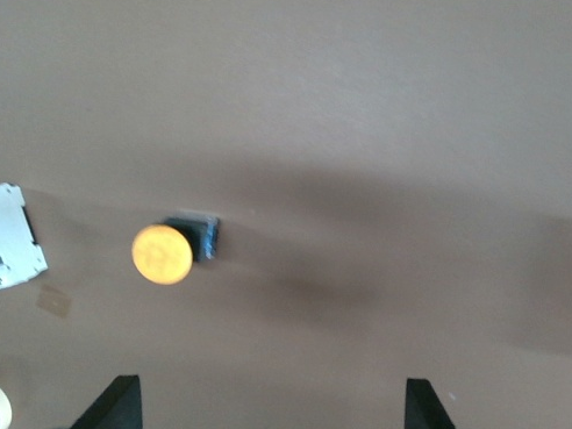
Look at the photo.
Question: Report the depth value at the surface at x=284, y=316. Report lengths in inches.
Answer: 14.7 inches.

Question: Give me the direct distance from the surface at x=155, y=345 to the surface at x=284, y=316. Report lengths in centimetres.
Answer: 11.7 centimetres.

